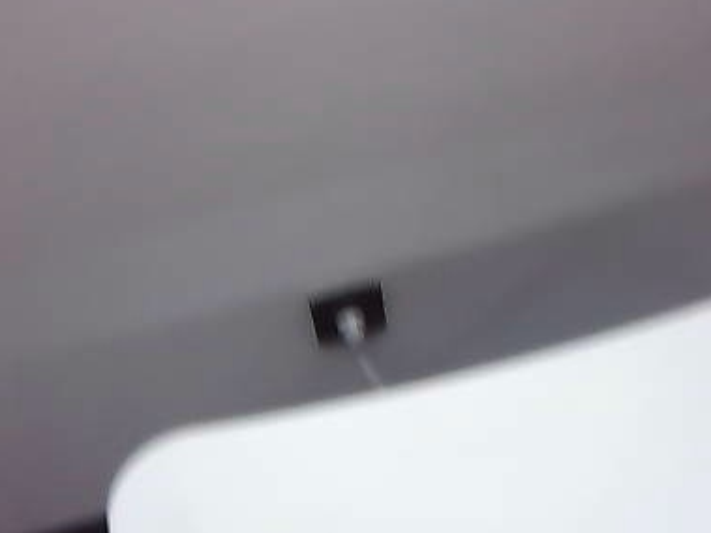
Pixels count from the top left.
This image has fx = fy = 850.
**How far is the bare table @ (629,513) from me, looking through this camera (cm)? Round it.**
Roughly 48 cm

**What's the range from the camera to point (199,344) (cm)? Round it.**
Roughly 100 cm

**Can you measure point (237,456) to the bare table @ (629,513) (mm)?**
Roughly 241 mm

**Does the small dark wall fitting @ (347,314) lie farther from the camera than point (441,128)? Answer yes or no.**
Yes

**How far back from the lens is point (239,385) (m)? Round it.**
Roughly 1.07 m

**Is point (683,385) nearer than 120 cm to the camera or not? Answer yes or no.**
Yes

